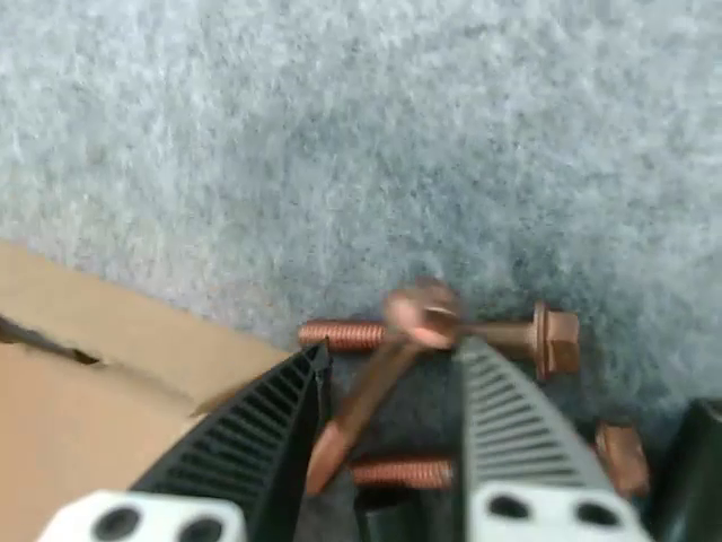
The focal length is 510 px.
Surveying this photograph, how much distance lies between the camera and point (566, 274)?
4.95 inches

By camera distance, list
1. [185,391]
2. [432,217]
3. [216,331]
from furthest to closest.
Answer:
1. [216,331]
2. [432,217]
3. [185,391]

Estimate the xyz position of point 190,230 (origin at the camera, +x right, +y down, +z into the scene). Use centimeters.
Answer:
(-5.5, -1.3, 16.5)

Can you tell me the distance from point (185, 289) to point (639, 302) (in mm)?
132

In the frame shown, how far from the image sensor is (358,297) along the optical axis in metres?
0.146

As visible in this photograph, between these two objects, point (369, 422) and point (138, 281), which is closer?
point (369, 422)

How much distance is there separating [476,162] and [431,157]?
1.2 cm

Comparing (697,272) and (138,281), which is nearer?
(697,272)

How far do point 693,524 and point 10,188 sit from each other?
23.5 centimetres

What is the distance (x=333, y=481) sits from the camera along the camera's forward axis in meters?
0.154

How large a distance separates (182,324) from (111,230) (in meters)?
0.048

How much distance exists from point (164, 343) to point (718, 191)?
0.139 metres

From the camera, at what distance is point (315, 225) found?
0.488 feet

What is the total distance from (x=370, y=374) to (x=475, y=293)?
0.035 metres

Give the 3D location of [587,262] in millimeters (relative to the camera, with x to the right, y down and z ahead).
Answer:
(55, -2, 124)

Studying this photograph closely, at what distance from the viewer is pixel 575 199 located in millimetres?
124

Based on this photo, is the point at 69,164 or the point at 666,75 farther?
the point at 69,164

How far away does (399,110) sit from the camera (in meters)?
0.137

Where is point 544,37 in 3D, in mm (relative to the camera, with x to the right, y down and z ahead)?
(44, -56, 123)

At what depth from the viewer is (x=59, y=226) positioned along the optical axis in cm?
18.5

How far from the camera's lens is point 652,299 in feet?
0.393

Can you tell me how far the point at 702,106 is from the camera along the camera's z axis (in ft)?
0.371

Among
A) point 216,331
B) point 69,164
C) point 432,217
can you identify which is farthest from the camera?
point 69,164
